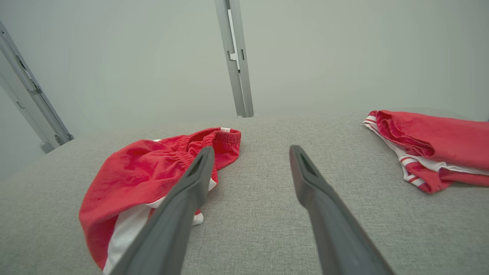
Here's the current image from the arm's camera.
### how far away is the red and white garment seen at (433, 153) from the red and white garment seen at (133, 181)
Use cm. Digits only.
34.7

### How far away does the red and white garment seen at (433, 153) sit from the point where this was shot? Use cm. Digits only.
21.6

